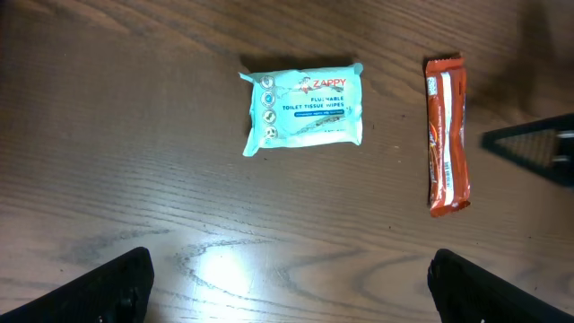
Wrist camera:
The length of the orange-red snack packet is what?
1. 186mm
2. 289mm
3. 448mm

1

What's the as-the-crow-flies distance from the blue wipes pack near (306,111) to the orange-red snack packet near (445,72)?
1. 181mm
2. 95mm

1

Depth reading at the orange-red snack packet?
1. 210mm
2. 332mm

2

